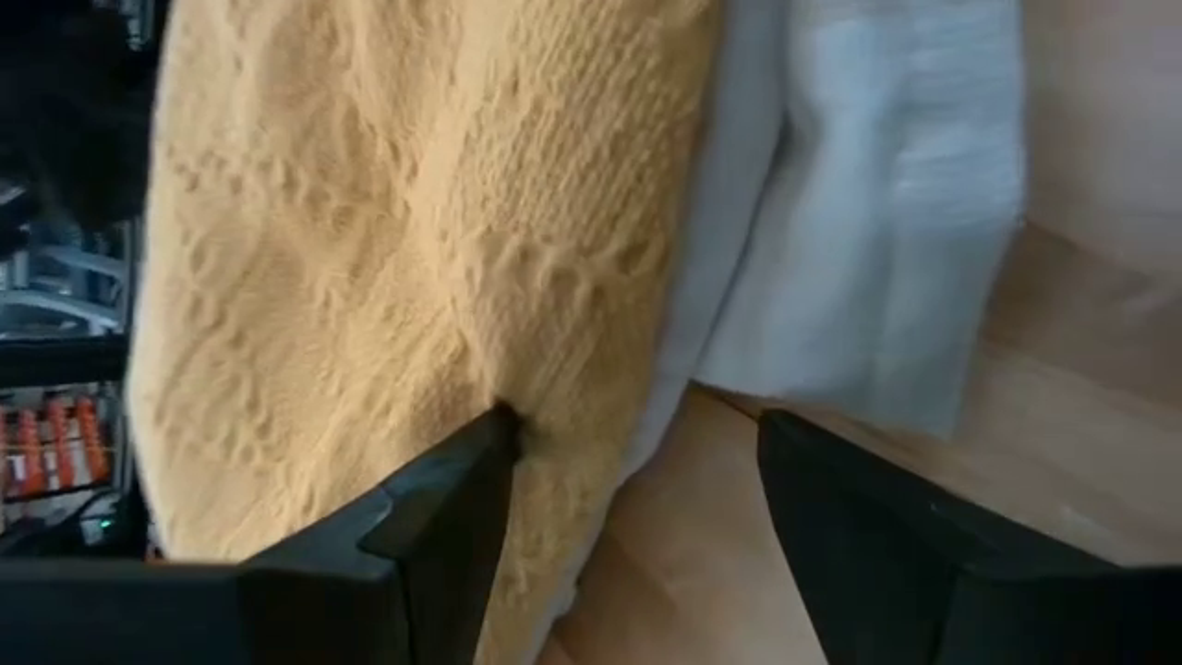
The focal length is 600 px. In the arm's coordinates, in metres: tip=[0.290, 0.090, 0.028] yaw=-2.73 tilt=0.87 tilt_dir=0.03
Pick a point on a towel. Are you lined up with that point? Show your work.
Towel: at (420, 154)
Going straight down, the gripper lands at: (645, 434)
Error right in the picture: about -0.027 m
Error up in the picture: about 0.050 m
Picture right, in the arm's axes = (cos(yaw), sin(yaw)) = (cos(-2.73), sin(-2.73)) = (-0.916, -0.400)
Picture up, in the arm's axes = (-sin(yaw), cos(yaw)) = (0.400, -0.916)
Move = error right * picture right + error up * picture up = -0.027 * (-0.916, -0.400) + 0.050 * (0.400, -0.916) = (0.045, -0.035) m
New position = tip + move = (0.290, 0.090) + (0.045, -0.035) = (0.335, 0.055) m
Distance to move = sqrt(0.045^2 + (-0.035)^2) = 0.057 m
Lined up (within 0.02 m)? 0.057 >= 0.02, so no
